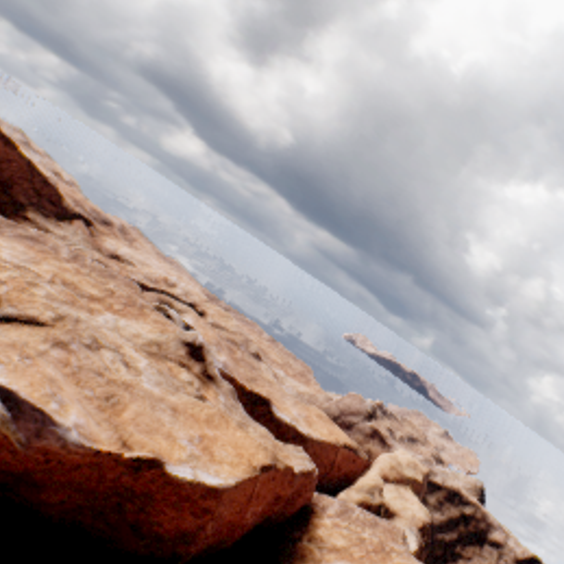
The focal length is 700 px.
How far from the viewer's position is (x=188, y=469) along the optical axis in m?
41.3

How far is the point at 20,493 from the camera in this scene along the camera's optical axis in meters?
38.4

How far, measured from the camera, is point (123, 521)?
42.1 metres

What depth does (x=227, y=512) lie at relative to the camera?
1745 inches

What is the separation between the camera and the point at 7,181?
77.3 m

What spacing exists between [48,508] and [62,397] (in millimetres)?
6258

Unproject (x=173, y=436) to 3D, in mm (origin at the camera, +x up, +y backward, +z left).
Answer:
(-9419, -44518, 6099)

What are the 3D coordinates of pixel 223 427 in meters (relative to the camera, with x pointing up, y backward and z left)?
(-9.82, -48.50, 3.43)

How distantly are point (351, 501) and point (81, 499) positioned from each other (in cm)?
3660

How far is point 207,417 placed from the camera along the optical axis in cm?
4845

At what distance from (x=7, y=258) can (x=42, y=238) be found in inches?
282

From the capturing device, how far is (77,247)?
265 ft

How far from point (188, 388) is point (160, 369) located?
3679 millimetres

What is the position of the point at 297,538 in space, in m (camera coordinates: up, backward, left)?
(-21.36, -58.92, -1.81)

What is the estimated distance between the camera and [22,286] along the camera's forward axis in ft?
158

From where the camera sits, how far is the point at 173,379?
5416cm

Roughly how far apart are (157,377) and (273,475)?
37.2 ft
